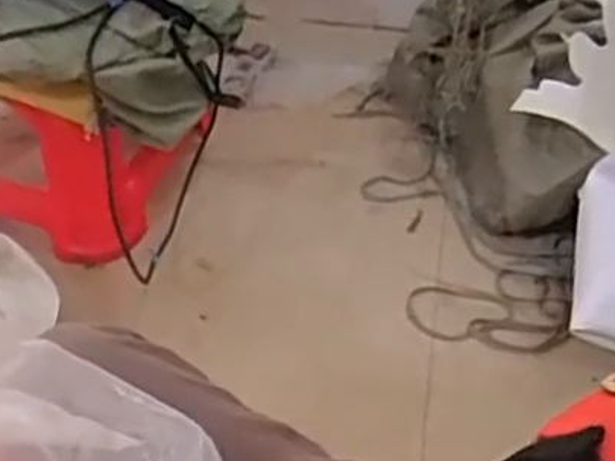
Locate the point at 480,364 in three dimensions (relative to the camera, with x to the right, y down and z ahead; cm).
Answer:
(17.6, 13.9, 105.6)

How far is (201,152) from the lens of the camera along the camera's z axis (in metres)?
1.236

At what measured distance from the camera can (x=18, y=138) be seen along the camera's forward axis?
125.4 cm

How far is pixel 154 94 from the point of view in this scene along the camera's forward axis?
947 millimetres

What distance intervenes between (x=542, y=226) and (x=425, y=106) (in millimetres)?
211

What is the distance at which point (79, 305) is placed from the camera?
41.35 inches

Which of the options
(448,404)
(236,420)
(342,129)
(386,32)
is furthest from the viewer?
(386,32)

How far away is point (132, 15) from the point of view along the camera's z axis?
3.006ft

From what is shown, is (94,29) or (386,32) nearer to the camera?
(94,29)

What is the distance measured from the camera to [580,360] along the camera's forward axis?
106.9cm

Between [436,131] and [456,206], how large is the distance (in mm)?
117

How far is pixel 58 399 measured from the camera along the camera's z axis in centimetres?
35.5

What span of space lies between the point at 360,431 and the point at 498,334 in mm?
215

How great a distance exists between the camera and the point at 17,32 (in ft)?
2.808

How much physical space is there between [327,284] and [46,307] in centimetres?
31.9

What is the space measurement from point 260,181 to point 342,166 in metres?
0.113

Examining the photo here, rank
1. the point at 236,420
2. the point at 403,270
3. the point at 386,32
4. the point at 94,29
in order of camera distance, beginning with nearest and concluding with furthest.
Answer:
the point at 236,420 → the point at 94,29 → the point at 403,270 → the point at 386,32

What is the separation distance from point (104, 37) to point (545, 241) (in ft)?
1.864

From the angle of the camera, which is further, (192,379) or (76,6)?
(76,6)

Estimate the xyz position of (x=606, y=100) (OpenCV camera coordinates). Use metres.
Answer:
(0.312, -0.136, 1.102)

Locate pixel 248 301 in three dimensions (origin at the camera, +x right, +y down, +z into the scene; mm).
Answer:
(-65, 76, 1076)

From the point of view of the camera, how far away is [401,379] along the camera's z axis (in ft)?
3.358

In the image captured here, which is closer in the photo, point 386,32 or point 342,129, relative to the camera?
point 342,129
